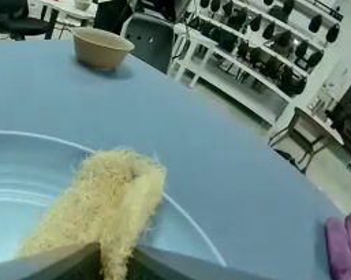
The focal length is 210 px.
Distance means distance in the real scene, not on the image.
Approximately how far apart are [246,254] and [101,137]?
0.179 m

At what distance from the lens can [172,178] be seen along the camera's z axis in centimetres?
20.5

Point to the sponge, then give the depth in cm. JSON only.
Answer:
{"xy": [93, 209], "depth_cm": 10.9}

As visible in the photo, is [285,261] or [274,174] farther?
[274,174]

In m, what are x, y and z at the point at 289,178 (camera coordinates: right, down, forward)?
(0.196, 0.062, 0.345)

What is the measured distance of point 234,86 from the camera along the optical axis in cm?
341.0

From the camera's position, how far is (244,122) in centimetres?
301.8

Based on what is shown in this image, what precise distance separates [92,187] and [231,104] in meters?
3.339

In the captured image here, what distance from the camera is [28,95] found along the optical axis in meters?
0.191

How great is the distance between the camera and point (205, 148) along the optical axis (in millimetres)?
280

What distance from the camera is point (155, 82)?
15.01 inches

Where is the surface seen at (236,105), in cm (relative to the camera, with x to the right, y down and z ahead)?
(97.2, -52.8, 331.4)

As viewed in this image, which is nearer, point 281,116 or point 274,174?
point 274,174

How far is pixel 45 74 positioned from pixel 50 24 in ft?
4.489

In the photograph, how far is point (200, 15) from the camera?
118.88 inches

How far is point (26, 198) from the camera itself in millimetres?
105

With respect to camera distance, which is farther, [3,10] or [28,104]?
[3,10]

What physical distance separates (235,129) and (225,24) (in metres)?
3.185
